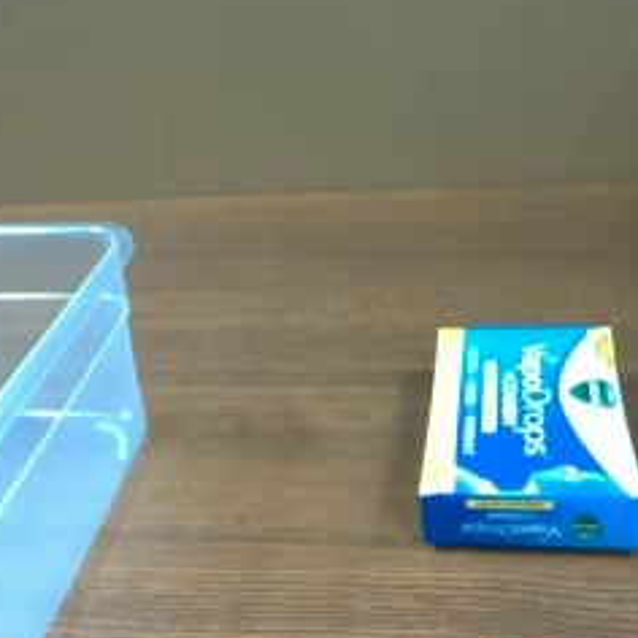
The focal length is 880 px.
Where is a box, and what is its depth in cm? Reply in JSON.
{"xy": [533, 485], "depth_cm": 31.8}
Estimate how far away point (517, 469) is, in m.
0.325
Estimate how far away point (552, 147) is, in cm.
61.1
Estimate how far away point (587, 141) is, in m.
0.608
